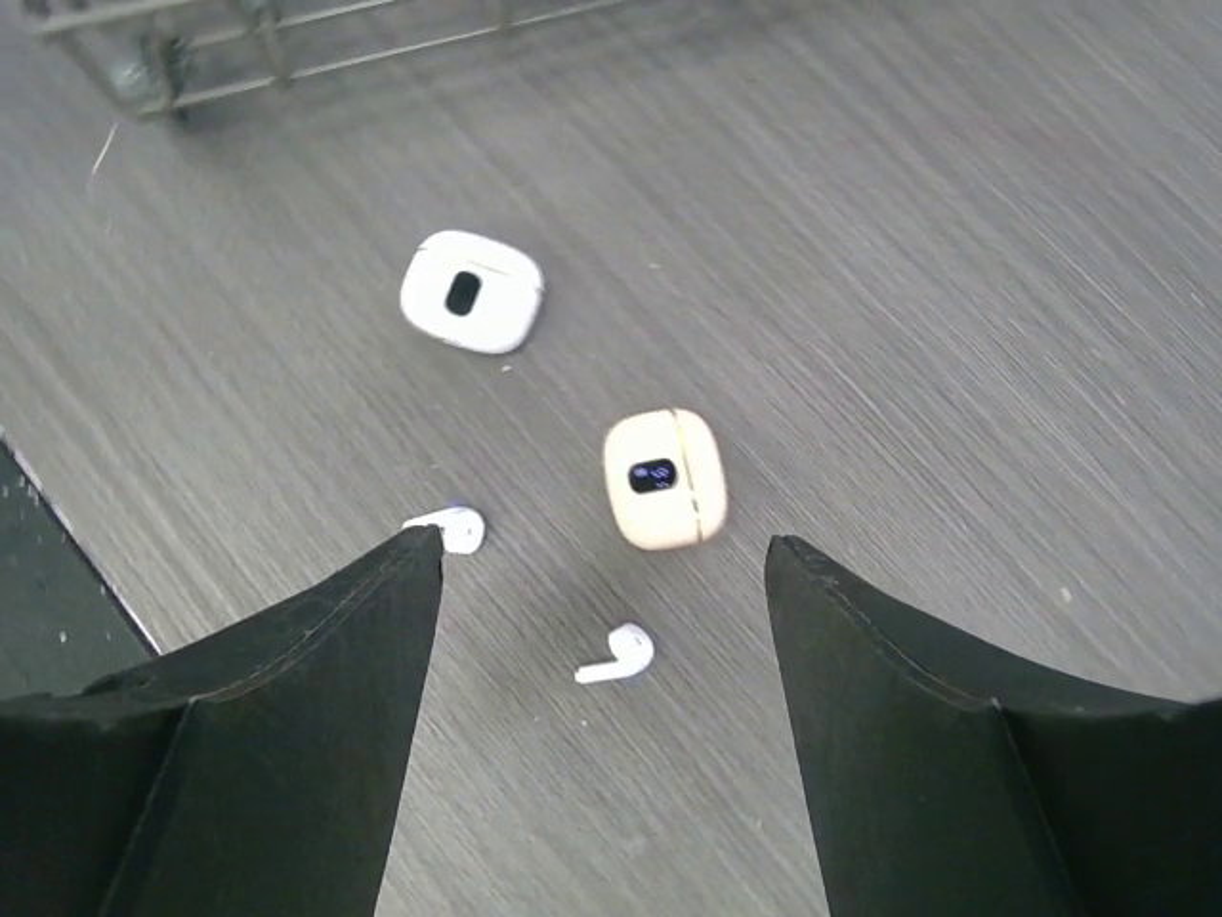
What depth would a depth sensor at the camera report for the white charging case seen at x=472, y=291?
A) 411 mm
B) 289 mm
B
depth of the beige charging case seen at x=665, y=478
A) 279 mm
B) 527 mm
A
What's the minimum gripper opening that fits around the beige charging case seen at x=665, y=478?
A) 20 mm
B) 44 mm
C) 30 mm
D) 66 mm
B
